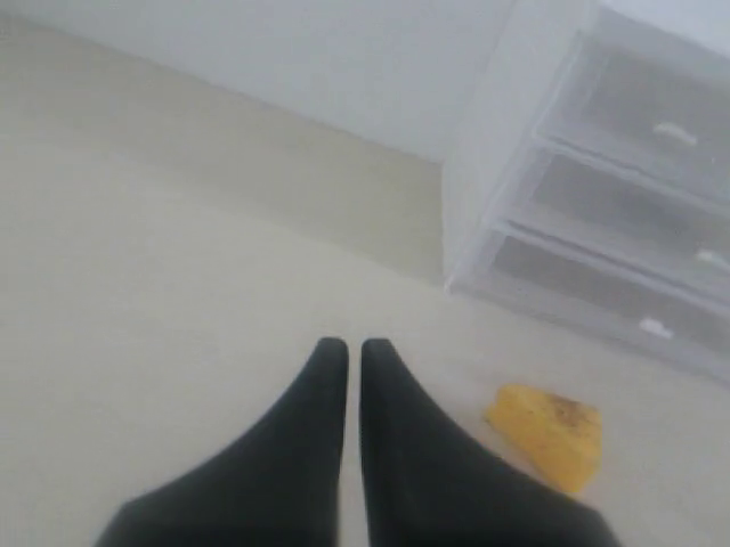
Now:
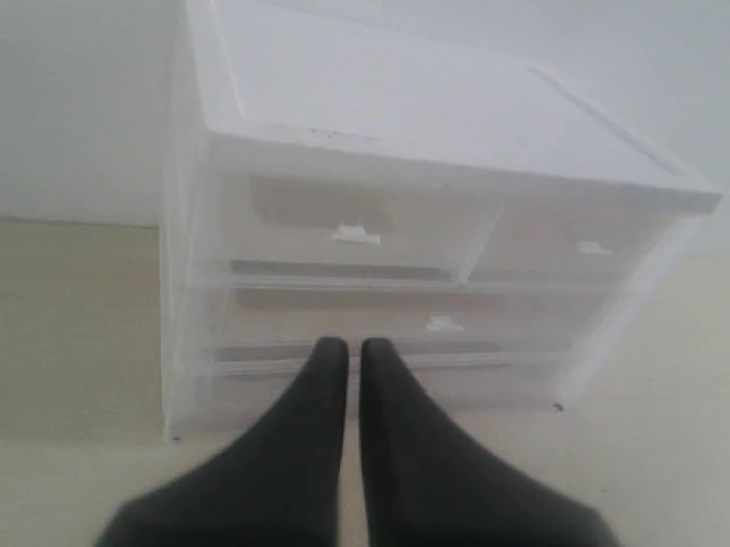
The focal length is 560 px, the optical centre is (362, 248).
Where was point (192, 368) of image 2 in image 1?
[494, 225]
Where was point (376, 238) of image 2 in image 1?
[692, 141]
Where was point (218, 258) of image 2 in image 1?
[558, 124]
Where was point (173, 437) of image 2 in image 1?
[450, 291]
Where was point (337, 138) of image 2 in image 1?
[689, 41]
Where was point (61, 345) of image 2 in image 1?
[373, 211]
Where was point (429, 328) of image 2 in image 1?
[703, 256]
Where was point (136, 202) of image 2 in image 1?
[431, 138]
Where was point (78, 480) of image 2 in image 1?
[386, 286]
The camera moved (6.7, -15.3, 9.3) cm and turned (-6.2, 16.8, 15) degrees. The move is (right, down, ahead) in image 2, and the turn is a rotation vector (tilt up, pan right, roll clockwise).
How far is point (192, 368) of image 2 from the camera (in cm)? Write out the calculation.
Match in image 1: (494, 225)
Lens distortion: small
Corrected for the turn = (494, 225) rotated by (6.2, -16.8, -15) degrees = (311, 153)
Parallax in y = 153 - 368 = -215 px
Pixels from centre = 153 - 248 = -95 px
Depth = (focal length · move down - pixels from centre · move ahead) / parallax = (560 · (-15.3) - (-95) · 9.3) / (-215) = (-8568 - (-883.5)) / (-215) = -7684.5 / (-215) = 35.7 cm
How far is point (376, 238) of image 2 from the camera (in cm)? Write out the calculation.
Match in image 1: (692, 141)
Lens distortion: small
Corrected for the turn = (692, 141) rotated by (6.2, -16.8, -15) degrees = (465, 36)
Parallax in y = 36 - 238 = -202 px
Pixels from centre = 36 - 248 = -212 px
Depth = (focal length · move down - pixels from centre · move ahead) / parallax = (560 · (-15.3) - (-212) · 9.3) / (-202) = (-8568 - (-1971.6)) / (-202) = -6596.4 / (-202) = 32.7 cm
